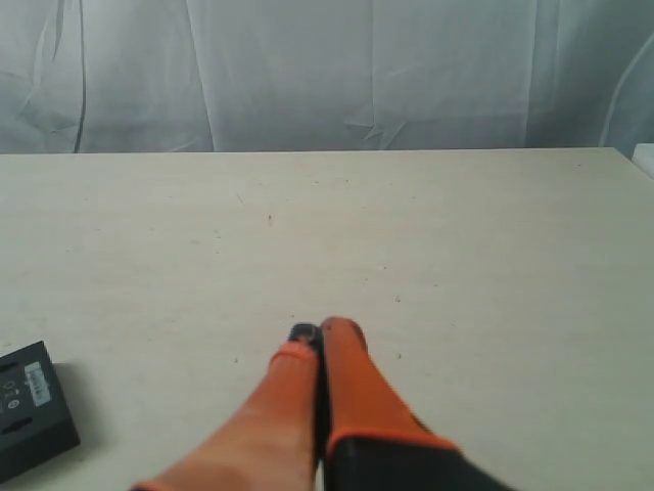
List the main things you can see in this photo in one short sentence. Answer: There are orange and black gripper fingers, a pale tabletop, a black box-shaped device with a label, and a grey fabric-like backdrop.
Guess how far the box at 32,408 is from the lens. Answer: 30.5 cm
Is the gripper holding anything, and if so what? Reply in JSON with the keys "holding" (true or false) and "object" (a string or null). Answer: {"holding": false, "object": null}
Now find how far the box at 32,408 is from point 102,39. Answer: 55.6 cm
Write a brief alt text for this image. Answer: Orange gripper over a mostly empty pale table
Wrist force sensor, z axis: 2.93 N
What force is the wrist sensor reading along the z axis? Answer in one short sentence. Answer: The wrist force sensor reads 2.93 N along the z axis.
